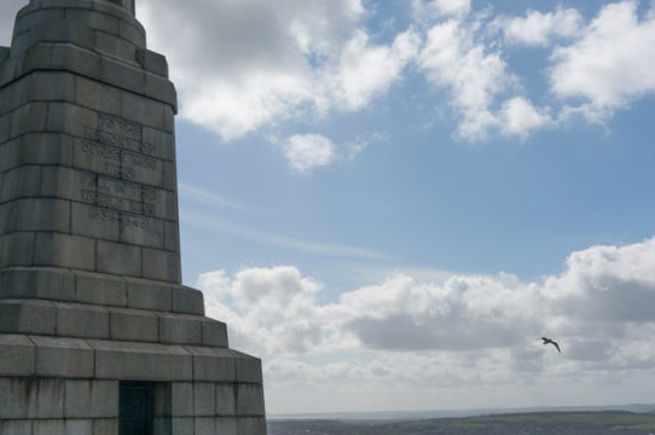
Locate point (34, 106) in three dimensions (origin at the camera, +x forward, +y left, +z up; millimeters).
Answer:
(15236, 6129, 2309)

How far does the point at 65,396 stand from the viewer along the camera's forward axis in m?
12.6

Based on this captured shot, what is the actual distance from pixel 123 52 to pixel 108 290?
19.6ft

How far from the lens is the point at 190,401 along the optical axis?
14.3 meters

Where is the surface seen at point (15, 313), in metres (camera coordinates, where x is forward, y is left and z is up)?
(12.92, 5.56, -1.71)

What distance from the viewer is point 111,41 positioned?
17.0 metres

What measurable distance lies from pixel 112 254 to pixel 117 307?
1227 millimetres

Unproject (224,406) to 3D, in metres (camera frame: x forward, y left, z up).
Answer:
(14.93, 2.13, -3.90)

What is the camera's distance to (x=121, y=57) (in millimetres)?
17023

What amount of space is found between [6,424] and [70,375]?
133cm

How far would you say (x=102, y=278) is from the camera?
14.6m

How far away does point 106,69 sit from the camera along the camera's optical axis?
16.2 meters

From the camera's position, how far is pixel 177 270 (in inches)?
642

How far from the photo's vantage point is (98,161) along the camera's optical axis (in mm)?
15501

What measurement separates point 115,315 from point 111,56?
20.6 ft

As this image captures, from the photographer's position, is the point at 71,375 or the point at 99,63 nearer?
the point at 71,375

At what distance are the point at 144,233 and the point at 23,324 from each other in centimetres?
363

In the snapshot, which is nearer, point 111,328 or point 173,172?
point 111,328

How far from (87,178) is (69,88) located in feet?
6.54

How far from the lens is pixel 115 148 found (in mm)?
15878

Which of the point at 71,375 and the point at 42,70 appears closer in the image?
the point at 71,375
